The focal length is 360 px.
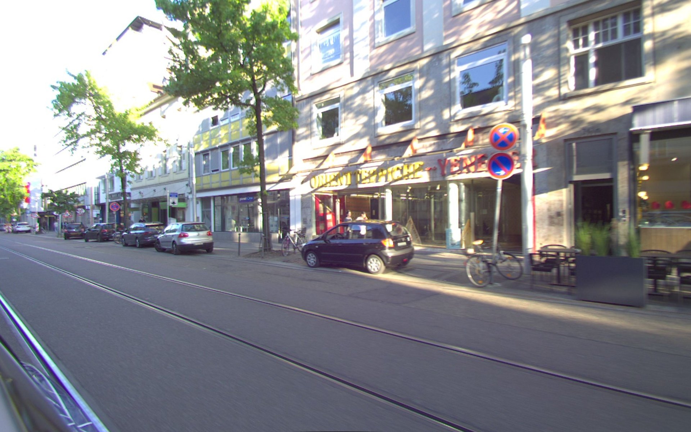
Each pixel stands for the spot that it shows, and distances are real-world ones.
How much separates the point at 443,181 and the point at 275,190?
387 inches

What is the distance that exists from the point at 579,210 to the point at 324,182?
1074 centimetres

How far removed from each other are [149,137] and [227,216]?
24.4 ft

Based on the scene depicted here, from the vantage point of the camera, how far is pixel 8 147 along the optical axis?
62.6 metres

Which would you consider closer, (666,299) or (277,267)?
(666,299)

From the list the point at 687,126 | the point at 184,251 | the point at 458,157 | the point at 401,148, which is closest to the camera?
the point at 687,126

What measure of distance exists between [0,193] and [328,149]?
73.1 metres

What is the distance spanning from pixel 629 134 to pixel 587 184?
10.4 ft

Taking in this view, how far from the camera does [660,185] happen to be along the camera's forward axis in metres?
13.9

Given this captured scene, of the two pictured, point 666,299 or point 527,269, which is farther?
point 527,269

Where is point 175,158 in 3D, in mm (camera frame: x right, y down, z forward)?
(-13570, -4536, 29612)

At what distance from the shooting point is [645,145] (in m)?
8.86

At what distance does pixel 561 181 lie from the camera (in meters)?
11.2

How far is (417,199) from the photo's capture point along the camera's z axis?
24.9 meters

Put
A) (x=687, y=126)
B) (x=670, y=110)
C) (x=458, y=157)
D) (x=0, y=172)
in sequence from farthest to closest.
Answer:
(x=0, y=172) → (x=458, y=157) → (x=687, y=126) → (x=670, y=110)

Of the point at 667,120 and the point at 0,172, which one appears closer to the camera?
the point at 667,120

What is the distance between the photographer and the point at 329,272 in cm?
1080

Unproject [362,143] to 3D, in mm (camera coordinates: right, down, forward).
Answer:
(1025, -3163, 16429)

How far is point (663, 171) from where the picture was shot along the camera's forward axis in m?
13.8

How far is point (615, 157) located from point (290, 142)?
14.5 m

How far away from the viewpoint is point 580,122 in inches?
426

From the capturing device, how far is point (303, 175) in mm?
19160

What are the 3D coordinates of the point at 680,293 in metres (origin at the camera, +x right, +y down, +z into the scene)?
(6.23, 1.41, 6.58)
